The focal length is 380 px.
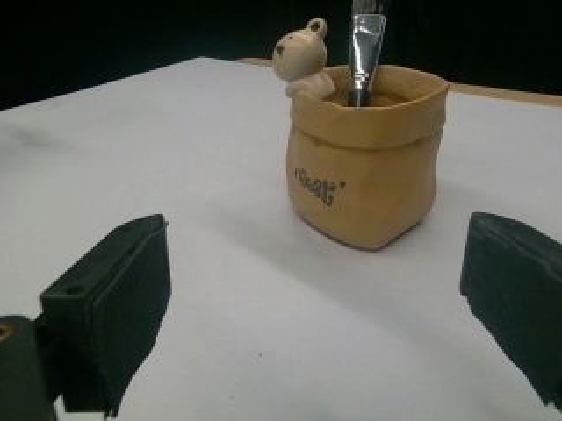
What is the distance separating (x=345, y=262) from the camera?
0.196 meters

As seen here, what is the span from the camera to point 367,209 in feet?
0.609

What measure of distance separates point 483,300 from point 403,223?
0.113 meters

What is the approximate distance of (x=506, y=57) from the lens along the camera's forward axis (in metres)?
1.723

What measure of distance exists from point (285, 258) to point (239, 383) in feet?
0.240

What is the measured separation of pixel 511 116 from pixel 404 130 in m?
0.237

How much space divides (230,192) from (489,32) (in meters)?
1.953

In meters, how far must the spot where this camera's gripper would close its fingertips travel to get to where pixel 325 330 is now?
0.067

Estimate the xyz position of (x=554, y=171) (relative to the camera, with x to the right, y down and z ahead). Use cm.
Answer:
(18.5, -2.7, 25.5)

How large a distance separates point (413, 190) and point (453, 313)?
6.0 cm

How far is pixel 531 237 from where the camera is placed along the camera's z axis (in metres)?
0.077

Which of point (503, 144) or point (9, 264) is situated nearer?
point (9, 264)

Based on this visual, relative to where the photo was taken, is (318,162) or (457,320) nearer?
(457,320)

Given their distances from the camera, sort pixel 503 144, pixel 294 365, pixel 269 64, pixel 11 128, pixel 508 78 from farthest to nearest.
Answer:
pixel 508 78 → pixel 269 64 → pixel 11 128 → pixel 503 144 → pixel 294 365

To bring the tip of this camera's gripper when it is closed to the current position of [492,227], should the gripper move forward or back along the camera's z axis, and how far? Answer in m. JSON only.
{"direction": "back", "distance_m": 0.029}

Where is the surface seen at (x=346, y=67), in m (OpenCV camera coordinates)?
(0.038, -0.083, 0.220)

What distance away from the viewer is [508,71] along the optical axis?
173.5 centimetres

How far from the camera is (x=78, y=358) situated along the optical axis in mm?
63

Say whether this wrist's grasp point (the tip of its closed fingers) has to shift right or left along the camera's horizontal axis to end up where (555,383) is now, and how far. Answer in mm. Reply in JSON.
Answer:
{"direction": "right", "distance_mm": 40}

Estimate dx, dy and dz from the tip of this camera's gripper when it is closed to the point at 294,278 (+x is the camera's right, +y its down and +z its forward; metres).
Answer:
(-0.003, 0.027, 0.078)

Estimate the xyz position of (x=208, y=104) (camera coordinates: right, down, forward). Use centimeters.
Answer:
(-8.5, -12.4, 44.7)

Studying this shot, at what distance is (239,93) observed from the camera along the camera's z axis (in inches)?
18.63

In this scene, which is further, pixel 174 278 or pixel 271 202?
pixel 271 202

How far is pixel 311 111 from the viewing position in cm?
17.9

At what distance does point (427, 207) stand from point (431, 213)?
0.025m

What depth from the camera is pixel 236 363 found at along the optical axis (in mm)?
152

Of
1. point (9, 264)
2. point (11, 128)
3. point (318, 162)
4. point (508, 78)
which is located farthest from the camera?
point (508, 78)
